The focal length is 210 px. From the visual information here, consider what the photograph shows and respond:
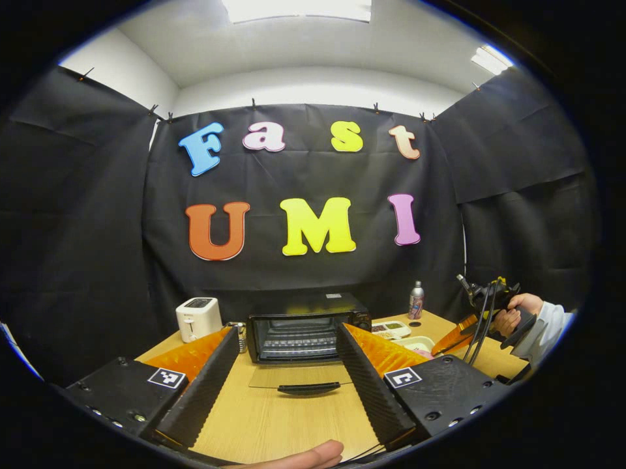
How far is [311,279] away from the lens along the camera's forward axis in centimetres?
88.2

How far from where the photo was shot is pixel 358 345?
0.108 meters

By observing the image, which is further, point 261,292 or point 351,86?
point 351,86

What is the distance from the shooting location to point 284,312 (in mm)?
488

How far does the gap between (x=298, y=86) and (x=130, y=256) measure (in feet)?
4.943

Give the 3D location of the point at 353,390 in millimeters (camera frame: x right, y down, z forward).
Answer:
(107, 402, 342)

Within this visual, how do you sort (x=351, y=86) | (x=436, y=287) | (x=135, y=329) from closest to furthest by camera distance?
(x=135, y=329), (x=436, y=287), (x=351, y=86)

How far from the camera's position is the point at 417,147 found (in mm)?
1023

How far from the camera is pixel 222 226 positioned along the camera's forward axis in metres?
0.880

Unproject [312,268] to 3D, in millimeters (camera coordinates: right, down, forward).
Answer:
(0, 165, 891)

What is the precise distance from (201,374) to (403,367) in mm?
98

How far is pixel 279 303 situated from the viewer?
57.5 centimetres

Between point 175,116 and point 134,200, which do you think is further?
point 175,116

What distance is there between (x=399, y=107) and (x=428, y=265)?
3.883 ft

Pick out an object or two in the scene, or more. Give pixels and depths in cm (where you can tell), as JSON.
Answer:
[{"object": "white toaster", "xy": [199, 317], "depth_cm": 53.6}, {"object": "black electric oven", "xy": [306, 329], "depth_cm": 64.9}, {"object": "bottle", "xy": [415, 301], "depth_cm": 71.1}, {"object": "wooden table", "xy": [280, 423]}, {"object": "divided snack tray", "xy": [390, 329], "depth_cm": 63.8}]

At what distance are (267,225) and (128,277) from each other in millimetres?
704

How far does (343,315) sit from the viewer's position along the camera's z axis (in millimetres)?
481

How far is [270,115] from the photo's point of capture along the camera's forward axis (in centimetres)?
99.0
